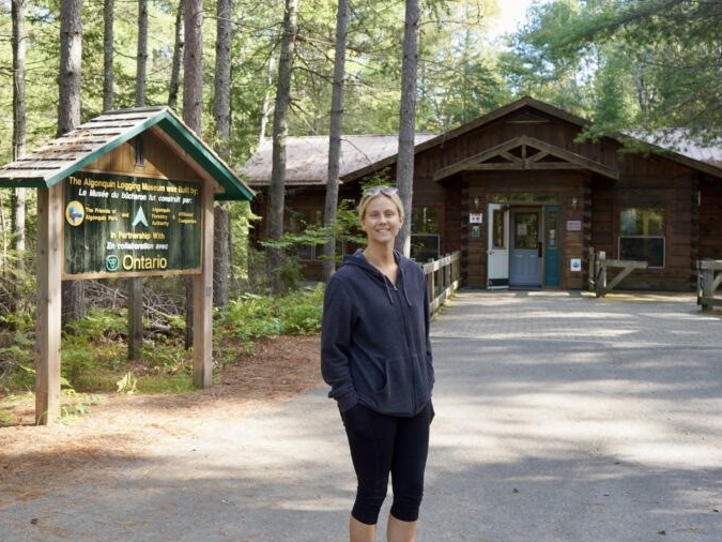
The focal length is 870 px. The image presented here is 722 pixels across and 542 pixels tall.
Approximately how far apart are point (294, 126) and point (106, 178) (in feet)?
118

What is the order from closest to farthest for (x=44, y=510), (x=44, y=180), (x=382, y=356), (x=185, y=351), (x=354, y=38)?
(x=382, y=356) → (x=44, y=510) → (x=44, y=180) → (x=185, y=351) → (x=354, y=38)

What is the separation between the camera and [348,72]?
87.7 feet

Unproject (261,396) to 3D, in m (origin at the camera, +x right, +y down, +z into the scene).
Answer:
(-1.03, 1.30, 8.94)

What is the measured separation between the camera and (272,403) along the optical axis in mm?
8643

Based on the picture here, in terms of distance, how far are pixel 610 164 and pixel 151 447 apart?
65.2 feet

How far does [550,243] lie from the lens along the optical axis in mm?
24136

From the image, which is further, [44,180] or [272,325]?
[272,325]

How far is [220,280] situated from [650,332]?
686 cm

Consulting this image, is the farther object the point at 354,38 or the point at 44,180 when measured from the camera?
the point at 354,38

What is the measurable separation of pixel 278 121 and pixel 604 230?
9937 mm

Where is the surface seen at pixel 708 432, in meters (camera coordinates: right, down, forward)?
(2.90, 1.35, 7.55)

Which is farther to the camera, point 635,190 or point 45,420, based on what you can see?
point 635,190

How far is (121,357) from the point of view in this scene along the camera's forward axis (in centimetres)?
1095

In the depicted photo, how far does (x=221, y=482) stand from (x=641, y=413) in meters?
4.21

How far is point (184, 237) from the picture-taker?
8.68 m

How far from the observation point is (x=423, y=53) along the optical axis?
23368mm

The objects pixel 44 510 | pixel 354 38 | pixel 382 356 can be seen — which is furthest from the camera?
pixel 354 38

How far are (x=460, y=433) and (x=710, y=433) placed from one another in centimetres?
207

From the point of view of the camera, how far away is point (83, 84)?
23707mm

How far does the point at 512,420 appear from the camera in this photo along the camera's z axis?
7.94 meters

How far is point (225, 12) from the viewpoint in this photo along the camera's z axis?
579 inches

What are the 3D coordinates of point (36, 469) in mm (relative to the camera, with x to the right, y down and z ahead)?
(-2284, 1401, 6011)
